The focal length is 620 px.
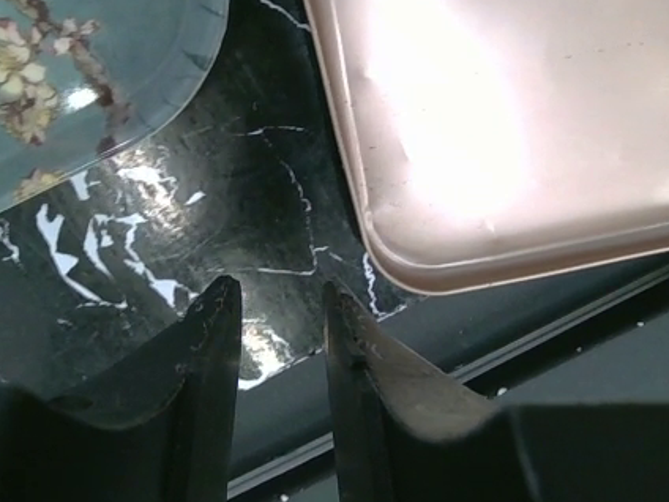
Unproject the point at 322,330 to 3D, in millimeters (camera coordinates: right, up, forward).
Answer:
(-4, -25, 199)

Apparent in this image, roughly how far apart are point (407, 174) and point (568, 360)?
8.4cm

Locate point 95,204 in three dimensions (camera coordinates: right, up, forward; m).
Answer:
(-0.071, 0.014, 0.177)

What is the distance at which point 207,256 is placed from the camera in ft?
0.612

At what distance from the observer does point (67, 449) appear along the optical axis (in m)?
0.041

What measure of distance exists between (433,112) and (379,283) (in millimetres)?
55

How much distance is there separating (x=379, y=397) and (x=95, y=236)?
12.9 cm

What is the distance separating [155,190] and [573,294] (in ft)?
0.445

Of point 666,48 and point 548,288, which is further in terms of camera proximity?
point 548,288

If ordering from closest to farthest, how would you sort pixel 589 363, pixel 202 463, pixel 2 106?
pixel 202 463, pixel 2 106, pixel 589 363

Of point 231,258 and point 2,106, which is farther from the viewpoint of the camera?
point 231,258

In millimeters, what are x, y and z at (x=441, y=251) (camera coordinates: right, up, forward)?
(32, 0, 192)

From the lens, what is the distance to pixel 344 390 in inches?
4.09

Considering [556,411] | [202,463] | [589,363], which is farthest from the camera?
[589,363]

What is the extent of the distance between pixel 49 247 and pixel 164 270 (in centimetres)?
3.5

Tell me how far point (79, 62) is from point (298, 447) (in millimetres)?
143

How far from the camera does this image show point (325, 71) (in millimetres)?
167

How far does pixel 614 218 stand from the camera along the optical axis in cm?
19.2

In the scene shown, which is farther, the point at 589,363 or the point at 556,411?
the point at 589,363

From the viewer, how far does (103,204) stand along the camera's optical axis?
17.8 cm

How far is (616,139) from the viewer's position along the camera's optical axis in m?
0.184

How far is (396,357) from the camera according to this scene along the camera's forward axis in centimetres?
9.8

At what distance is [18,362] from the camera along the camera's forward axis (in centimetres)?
19.3
